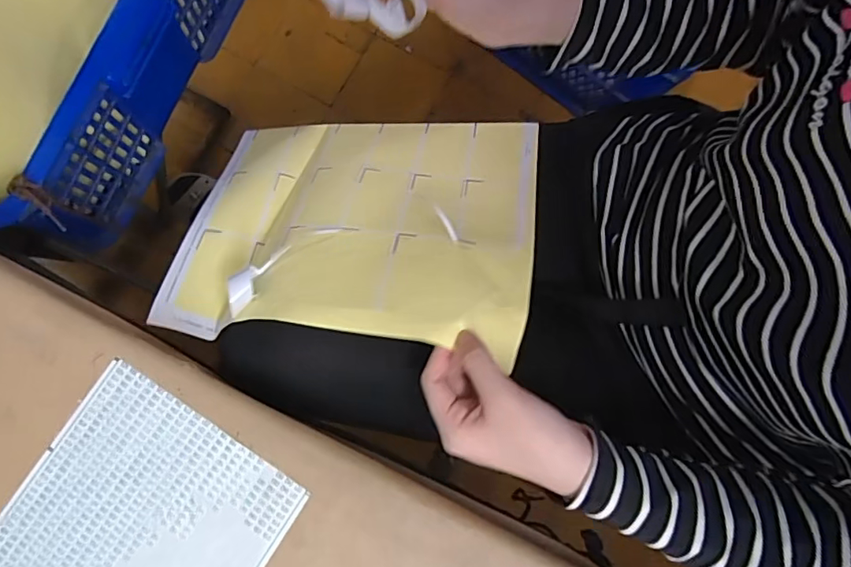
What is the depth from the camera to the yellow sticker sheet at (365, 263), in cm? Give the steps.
Edge pixels: (171, 263), (530, 299)
Real size across the line of sight ≈ 32.2 cm
Size in the image = √((530 - 171)² + (299 - 263)²) = 361 px
Focal length ≈ 530 px
Distance = focal length × real size / size in the image = 530 × 32.2 / 361 = 47.3 cm
